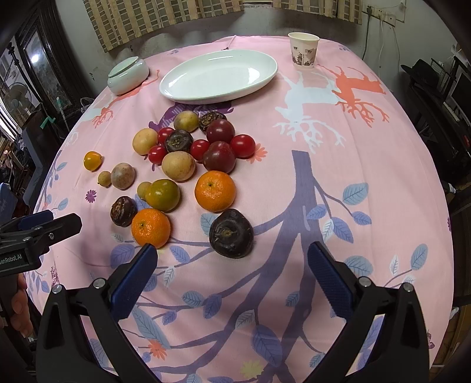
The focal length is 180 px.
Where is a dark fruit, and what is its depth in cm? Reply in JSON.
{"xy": [231, 233], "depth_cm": 17.2}
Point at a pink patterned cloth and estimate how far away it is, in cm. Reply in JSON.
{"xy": [341, 169], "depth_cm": 20.5}
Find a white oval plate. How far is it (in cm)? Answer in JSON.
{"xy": [220, 76], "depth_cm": 34.4}
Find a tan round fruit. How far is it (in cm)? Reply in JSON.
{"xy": [179, 165], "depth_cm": 20.4}
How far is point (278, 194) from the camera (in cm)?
20.5
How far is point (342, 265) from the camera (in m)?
0.077
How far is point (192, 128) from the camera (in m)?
0.265
